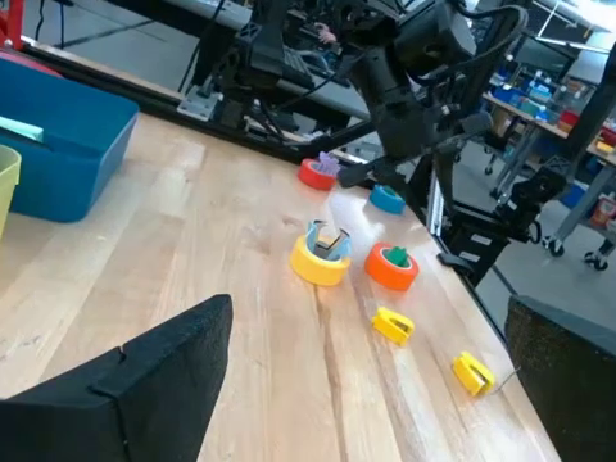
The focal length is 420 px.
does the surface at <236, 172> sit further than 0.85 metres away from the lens no
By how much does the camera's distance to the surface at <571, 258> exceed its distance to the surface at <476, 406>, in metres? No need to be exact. I'd say 3.36 metres.
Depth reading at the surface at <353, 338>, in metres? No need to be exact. I'd estimate 0.38 metres.
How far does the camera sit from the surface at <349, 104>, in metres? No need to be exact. I'd estimate 1.03 metres.
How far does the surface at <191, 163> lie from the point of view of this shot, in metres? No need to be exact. Roughly 0.57 metres.
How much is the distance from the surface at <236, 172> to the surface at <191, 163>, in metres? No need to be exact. It comes to 0.06 metres.
